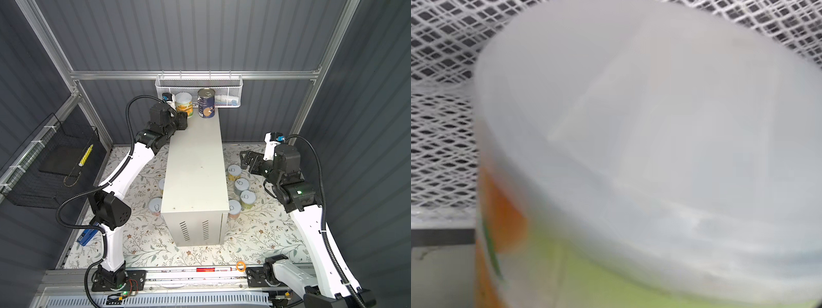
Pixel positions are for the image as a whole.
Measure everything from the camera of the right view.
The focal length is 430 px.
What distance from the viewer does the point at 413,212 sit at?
147mm

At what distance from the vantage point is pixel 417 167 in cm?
13.8

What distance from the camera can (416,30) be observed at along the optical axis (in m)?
0.114

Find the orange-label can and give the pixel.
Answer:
(639,274)

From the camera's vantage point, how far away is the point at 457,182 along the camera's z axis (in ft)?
0.475
